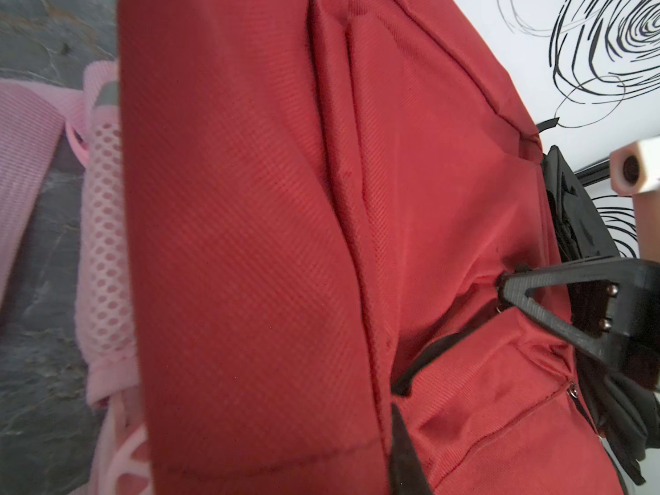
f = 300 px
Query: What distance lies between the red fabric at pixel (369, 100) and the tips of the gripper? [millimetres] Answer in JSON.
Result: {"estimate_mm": 102}
